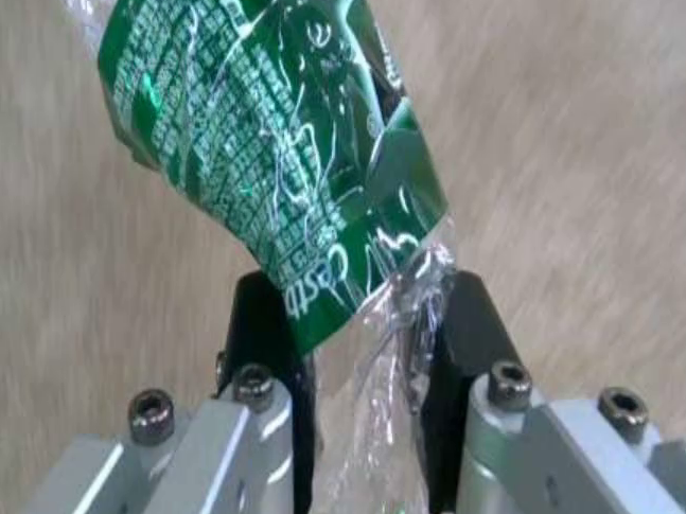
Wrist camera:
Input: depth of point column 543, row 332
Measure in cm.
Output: 31
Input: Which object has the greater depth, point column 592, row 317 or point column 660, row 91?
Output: point column 660, row 91
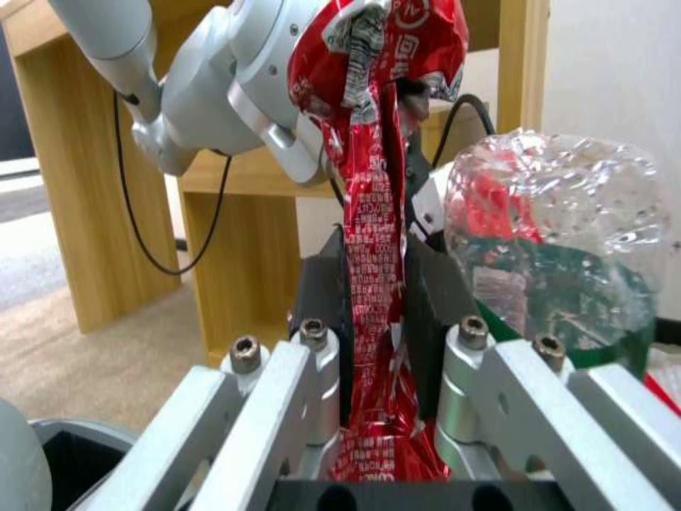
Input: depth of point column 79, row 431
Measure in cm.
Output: 45
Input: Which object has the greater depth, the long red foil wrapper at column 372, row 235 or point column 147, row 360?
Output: point column 147, row 360
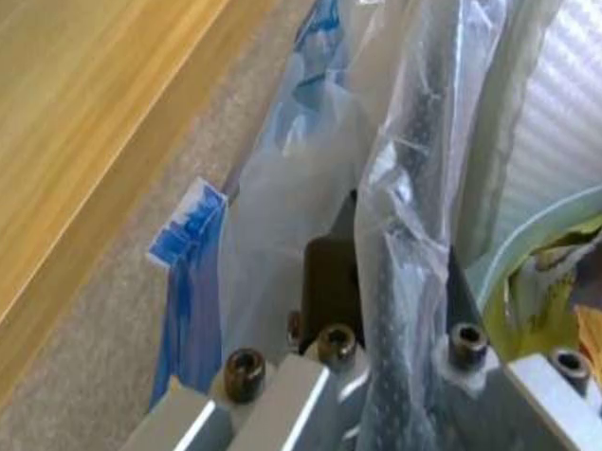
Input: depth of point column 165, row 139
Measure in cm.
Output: 44
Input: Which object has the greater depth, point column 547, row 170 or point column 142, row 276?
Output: point column 142, row 276
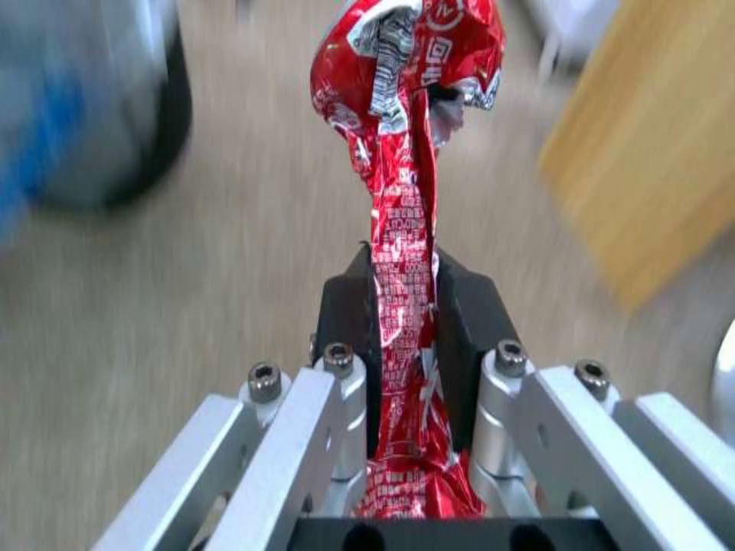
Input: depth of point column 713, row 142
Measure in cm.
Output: 41
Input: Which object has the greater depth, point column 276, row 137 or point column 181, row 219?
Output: point column 276, row 137
